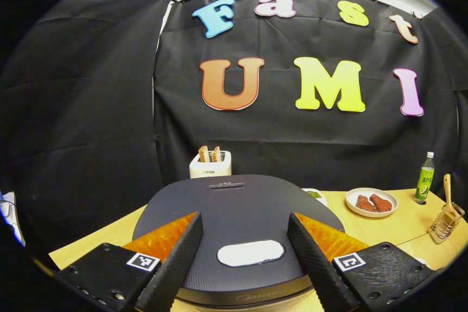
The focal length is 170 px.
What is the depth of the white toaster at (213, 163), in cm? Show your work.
Actual span ≈ 12.5 cm
Opposite edges: (189, 166), (231, 162)
Apparent span = √((231 − 189)² + (166 − 162)²) = 42 px
Distance = focal length × actual span / apparent span = 170 × 12.5 / 42 = 50.6 cm
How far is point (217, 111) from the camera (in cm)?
80.0
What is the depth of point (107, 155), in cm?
61.1
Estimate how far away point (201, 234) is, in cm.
12.6
